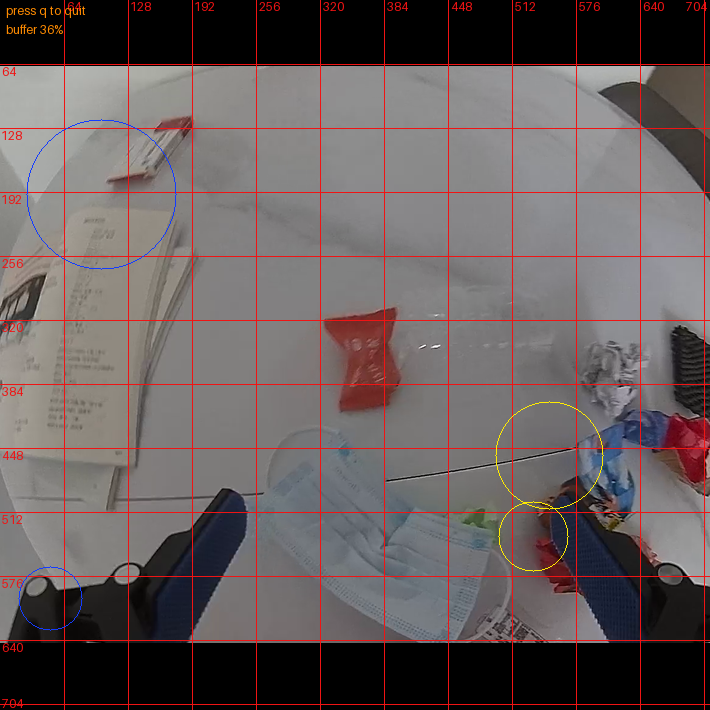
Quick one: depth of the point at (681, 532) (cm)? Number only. 22.4
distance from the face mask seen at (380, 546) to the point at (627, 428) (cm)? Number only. 23.8
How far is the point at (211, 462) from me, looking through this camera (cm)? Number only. 26.2
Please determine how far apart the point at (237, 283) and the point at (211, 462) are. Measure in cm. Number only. 15.8
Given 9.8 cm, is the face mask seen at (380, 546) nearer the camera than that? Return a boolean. False
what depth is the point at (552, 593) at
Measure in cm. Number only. 21.4
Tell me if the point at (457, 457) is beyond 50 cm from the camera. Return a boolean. False
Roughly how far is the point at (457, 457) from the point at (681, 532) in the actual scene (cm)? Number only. 25.3
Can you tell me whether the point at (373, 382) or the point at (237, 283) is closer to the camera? point at (373, 382)
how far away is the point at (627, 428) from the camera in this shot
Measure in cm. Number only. 26.4
